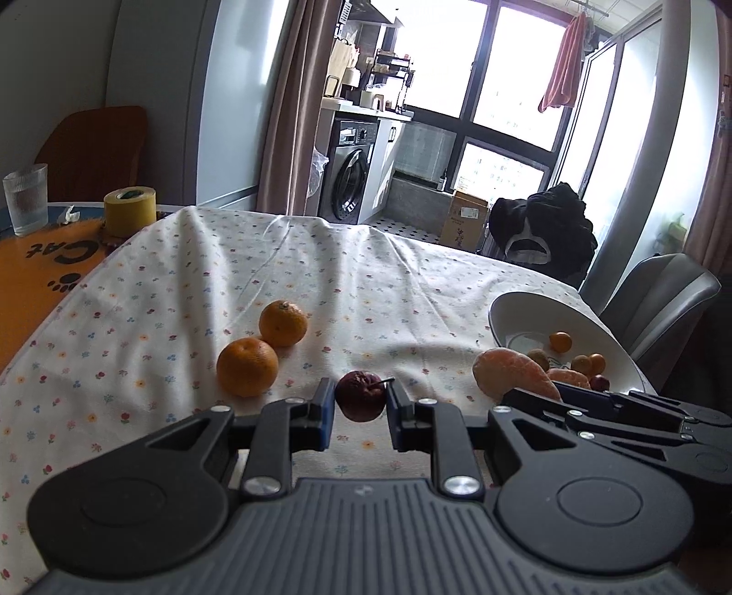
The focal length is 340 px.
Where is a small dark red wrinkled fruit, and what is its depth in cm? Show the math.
Pixel: (362, 403)
Edge pixels: (360, 370), (360, 422)
Size in the image = 422 - 370 = 52 px
Actual size ≈ 2.3 cm
Distance from the camera = focal length * actual size / size in the image = 340 * 2.3 / 52 = 15.0 cm
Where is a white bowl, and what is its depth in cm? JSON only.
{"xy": [522, 319], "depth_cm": 36.5}
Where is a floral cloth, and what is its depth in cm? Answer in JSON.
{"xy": [123, 360], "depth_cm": 21.4}
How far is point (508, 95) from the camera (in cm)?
214.6
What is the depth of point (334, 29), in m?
0.95
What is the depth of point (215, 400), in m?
0.21
